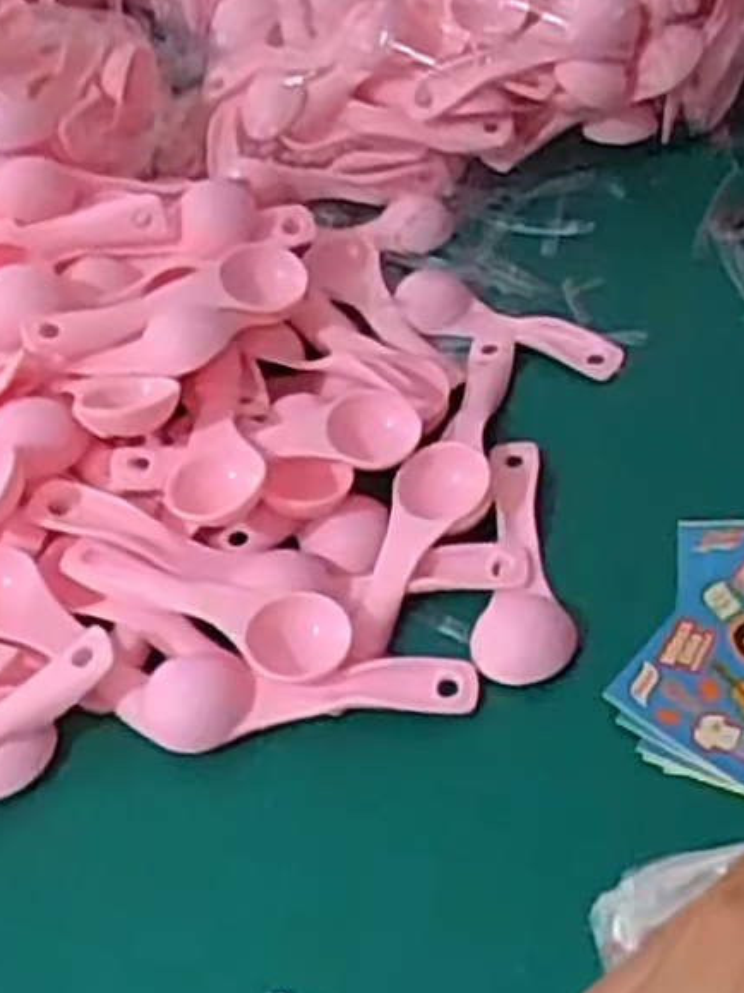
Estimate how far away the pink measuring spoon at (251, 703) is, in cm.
43.5
